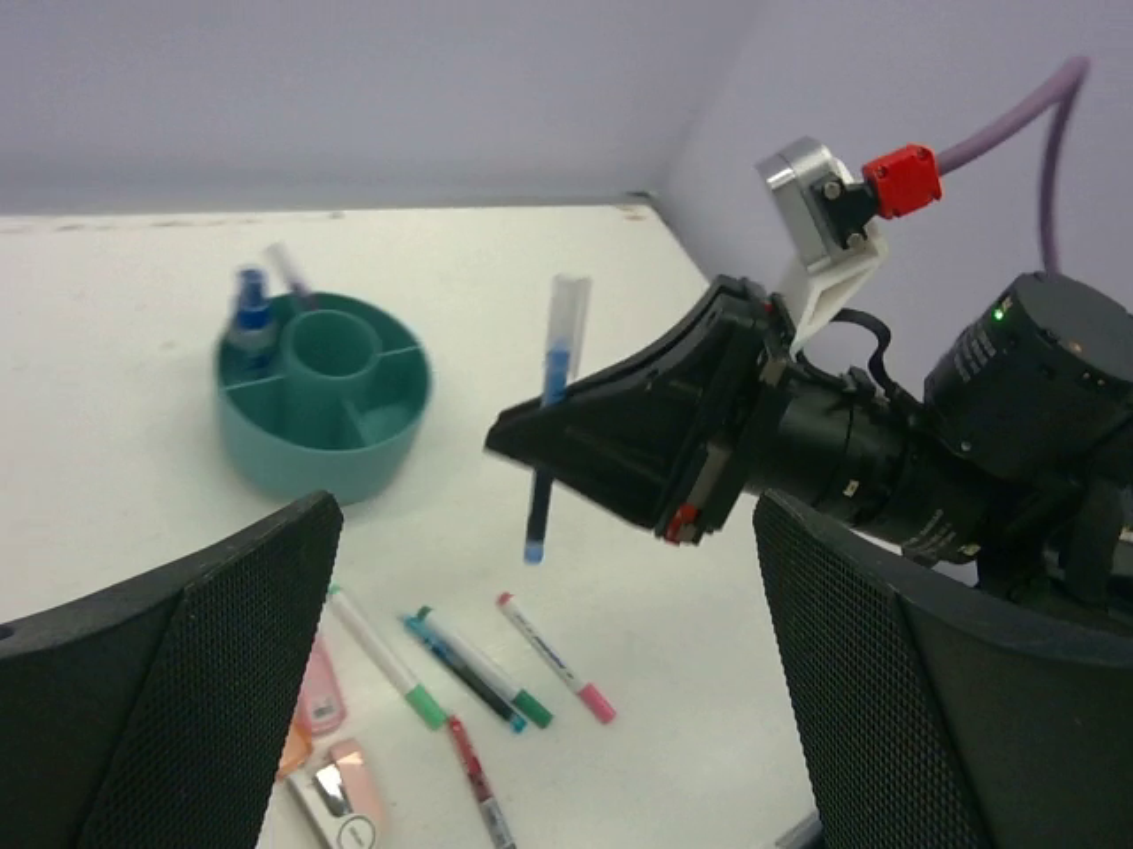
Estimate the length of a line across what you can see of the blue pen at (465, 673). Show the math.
Physical size: about 11.6 cm
Opposite edges: (405, 615), (523, 729)
Size in pixels = sqrt((523 - 405)^2 + (729 - 615)^2) = 164 px
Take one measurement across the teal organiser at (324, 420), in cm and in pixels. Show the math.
Physical size: about 14.7 cm
Opposite edges: (219, 388), (425, 405)
Size in pixels = sqrt((425 - 219)^2 + (405 - 388)^2) = 207 px
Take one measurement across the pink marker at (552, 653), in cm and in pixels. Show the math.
Physical size: about 12.3 cm
Opposite edges: (500, 596), (611, 719)
Size in pixels = sqrt((611 - 500)^2 + (719 - 596)^2) = 166 px
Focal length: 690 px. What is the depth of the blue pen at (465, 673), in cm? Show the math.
Distance from the camera = focal length * physical size / size in pixels = 690 * 11.6 / 164 = 48.8 cm
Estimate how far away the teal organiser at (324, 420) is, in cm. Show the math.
Distance from the camera = focal length * physical size / size in pixels = 690 * 14.7 / 207 = 49.0 cm
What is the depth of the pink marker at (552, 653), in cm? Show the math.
Distance from the camera = focal length * physical size / size in pixels = 690 * 12.3 / 166 = 51.1 cm
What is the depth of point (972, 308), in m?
0.696
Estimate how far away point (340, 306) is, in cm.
53.4
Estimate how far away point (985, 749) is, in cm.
6.9
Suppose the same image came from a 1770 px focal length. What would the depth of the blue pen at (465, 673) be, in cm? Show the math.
Distance from the camera = focal length * physical size / size in pixels = 1770 * 11.6 / 164 = 125.2 cm
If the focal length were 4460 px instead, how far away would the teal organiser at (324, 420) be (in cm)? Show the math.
Distance from the camera = focal length * physical size / size in pixels = 4460 * 14.7 / 207 = 316.7 cm
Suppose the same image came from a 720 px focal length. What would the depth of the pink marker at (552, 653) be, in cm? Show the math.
Distance from the camera = focal length * physical size / size in pixels = 720 * 12.3 / 166 = 53.3 cm
